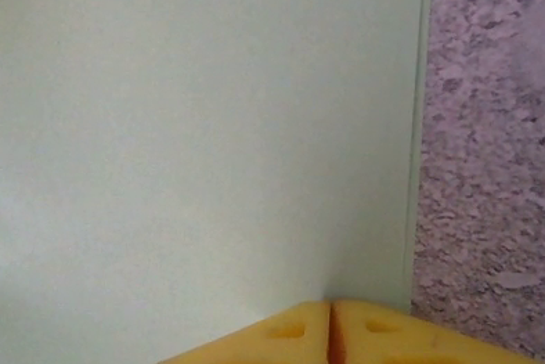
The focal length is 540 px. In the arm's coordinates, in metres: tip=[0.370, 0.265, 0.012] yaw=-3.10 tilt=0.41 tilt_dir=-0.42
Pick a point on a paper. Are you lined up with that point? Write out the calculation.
Paper: pixel (183, 47)
Spot straight below the gripper: (342, 325)
Gap right in the image ≈ -0.026 m
Gap up in the image ≈ 0.048 m
Image right, in the arm's axes = (cos(yaw), sin(yaw)) = (cos(-3.10), sin(-3.10)) = (-0.999, -0.042)
Image up, in the arm's axes = (-sin(yaw), cos(yaw)) = (0.042, -0.999)
Move = gap right × image right + gap up × image up = -0.026 × (-0.999, -0.042) + 0.048 × (0.042, -0.999) = (0.028, -0.047) m
Target = tip + move = (0.370, 0.265) + (0.028, -0.047) = (0.398, 0.218) m
Length of the move = √(0.028² + (-0.047)²) = 0.055 m
Lined up (within 0.02 m)? 0.055 ≥ 0.02, so no
